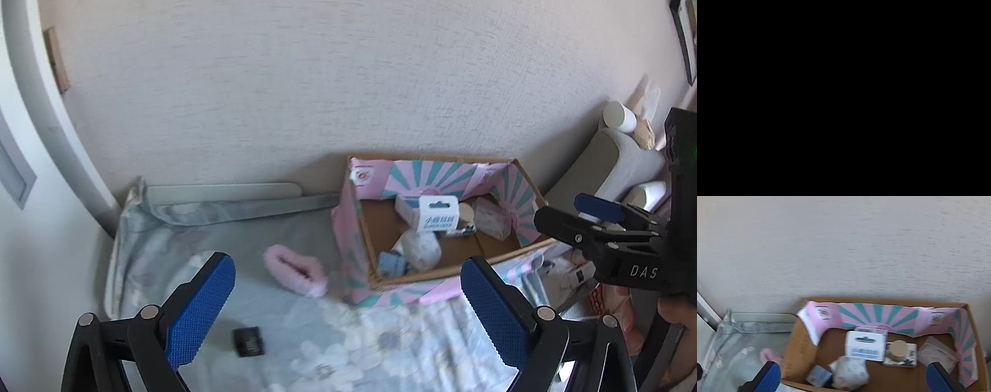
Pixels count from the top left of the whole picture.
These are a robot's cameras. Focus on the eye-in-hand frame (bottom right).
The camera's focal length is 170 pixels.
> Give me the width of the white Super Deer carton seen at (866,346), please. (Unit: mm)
67 mm.
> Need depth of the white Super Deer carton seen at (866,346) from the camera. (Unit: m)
0.280 m.
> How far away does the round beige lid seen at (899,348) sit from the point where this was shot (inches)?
11.3 in.
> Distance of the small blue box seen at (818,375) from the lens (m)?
0.295 m.
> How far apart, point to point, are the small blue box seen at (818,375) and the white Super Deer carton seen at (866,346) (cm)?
10.2 cm.
